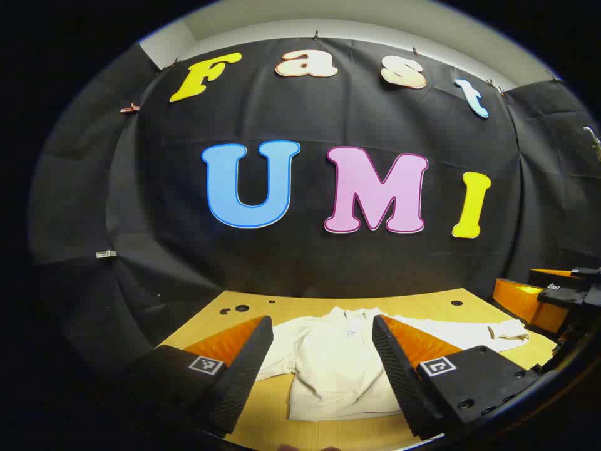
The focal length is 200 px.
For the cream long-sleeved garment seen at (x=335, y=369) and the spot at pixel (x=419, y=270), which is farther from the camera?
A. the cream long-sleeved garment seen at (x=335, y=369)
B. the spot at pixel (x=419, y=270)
B
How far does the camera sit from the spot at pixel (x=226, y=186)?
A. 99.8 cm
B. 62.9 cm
B
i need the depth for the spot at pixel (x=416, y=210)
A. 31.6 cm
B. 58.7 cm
B
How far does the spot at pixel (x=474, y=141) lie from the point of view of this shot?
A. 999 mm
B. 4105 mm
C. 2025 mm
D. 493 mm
D
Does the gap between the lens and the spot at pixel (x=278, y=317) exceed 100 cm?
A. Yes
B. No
B
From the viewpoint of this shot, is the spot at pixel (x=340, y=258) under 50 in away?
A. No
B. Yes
B
